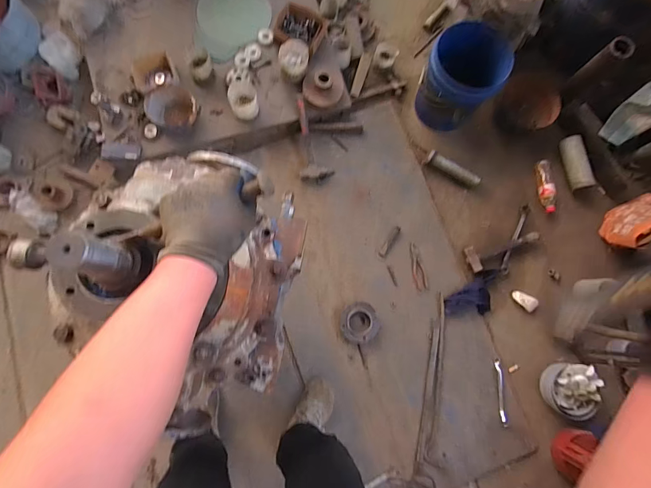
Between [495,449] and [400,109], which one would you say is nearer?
[495,449]

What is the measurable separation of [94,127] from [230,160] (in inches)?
36.15

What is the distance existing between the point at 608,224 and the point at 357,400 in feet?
4.089

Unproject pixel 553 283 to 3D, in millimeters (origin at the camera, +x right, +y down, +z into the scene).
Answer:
(918, 160, 1426)

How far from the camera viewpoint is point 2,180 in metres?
1.350

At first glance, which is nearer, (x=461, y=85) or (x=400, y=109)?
(x=461, y=85)

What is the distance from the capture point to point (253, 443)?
4.093 feet

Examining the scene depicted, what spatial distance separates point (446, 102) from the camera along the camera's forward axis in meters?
1.360

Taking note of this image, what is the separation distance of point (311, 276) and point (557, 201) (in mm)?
1086

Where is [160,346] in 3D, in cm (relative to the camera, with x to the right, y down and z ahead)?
(-15.3, 9.5, 32.8)

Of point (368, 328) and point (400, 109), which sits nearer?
point (368, 328)

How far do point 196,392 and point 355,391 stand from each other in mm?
799

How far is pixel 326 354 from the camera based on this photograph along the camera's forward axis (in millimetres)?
1343

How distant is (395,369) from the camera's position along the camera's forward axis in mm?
1343

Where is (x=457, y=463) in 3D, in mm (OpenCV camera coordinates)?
(489, 812, 1312)

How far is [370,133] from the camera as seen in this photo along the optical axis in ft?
4.844

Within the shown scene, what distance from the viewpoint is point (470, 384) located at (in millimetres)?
1349

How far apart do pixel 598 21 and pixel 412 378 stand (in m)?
1.580

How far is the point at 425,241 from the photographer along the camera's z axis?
56.28 inches

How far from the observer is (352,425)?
130.0cm

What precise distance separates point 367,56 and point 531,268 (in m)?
1.129
